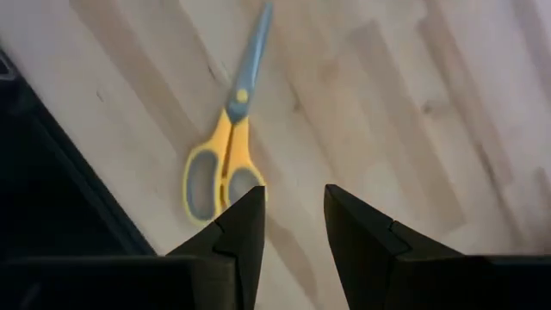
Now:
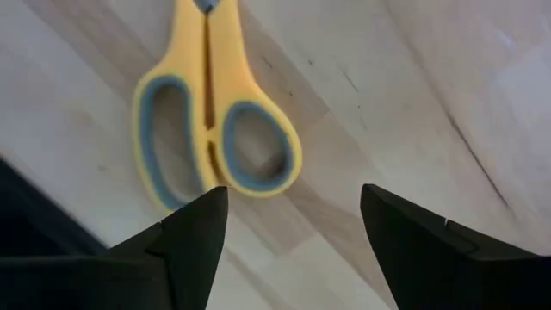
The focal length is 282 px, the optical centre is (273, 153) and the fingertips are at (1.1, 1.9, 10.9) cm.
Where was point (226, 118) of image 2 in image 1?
[233, 174]
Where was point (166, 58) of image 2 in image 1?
[211, 142]
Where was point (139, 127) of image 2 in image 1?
[188, 173]
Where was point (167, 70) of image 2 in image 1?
[209, 147]
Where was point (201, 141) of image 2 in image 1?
[218, 184]
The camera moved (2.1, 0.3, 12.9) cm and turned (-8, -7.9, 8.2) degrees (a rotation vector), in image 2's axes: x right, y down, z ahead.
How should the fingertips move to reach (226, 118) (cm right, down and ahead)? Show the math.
In image 1: (233, 174)
Lens distortion: small
Corrected for the turn = (233, 174) rotated by (8, 7.9, -8.2) degrees = (273, 137)
Shift in x = 273 − 226 = 47 px
Pixels from centre = 273 − 273 = 0 px
Depth = (focal length × move right − pixels from centre × move ahead) ÷ shift = (282 × 2.1 − 0 × 12.9) ÷ 47 = (592.2 − 0) ÷ 47 = 592.2 ÷ 47 = 12.6 cm
Right of the camera = (x − centre x) × depth ÷ focal length = (226 − 273) × 12.6 ÷ 282 = -2.1 cm
Down from the camera = (y − centre y) × depth ÷ focal length = (118 − 153) × 12.6 ÷ 282 = -1.6 cm
Offset = (right, down, depth) − fingertips = (-2.1, -1.6, 12.6) − (1.1, 1.9, 10.9) = (-3.2, -3.5, 1.7) cm
Between the fingers? no
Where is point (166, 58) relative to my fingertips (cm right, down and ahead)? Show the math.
In image 1: (211, 142)
Lens distortion: small
Corrected for the turn = (211, 142) rotated by (8, 7.9, -8.2) degrees = (246, 109)
Shift in x = 246 − 166 = 80 px
Pixels from centre = 246 − 273 = -27 px
Depth = (focal length × move right − pixels from centre × move ahead) ÷ shift = (282 × 2.1 − (-27) × 12.9) ÷ 80 = (592.2 − (-348.3)) ÷ 80 = 940.5 ÷ 80 = 11.8 cm
Right of the camera = (x − centre x) × depth ÷ focal length = (166 − 273) × 11.8 ÷ 282 = -4.5 cm
Down from the camera = (y − centre y) × depth ÷ focal length = (58 − 153) × 11.8 ÷ 282 = -4.0 cm
Offset = (right, down, depth) − fingertips = (-4.5, -4.0, 11.8) − (1.1, 1.9, 10.9) = (-5.6, -5.9, 0.9) cm
Between the fingers? no
